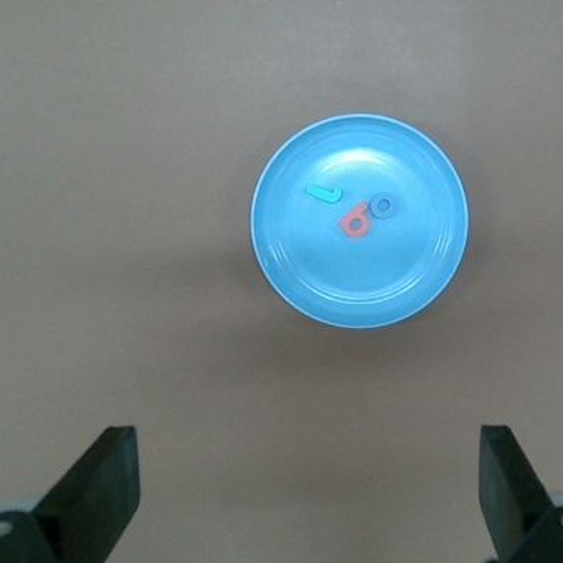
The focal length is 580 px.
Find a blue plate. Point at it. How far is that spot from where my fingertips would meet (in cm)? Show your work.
Where the fingertips would meet: at (311, 438), depth ≈ 16.4 cm
Blue plate: at (361, 213), depth ≈ 54.3 cm
Forward = object depth - fingertip depth = 54.3 - 16.4 = 37.9 cm
Right of the fingertips ≈ 2.3 cm
Down from the fingertips ≈ -6.8 cm
Total distance = √(forward² + right² + down²) = √(37.9² + 2.3² + (-6.8)²) = 38.6 cm
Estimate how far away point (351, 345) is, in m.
0.57
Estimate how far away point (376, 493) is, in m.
0.59
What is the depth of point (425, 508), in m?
0.59
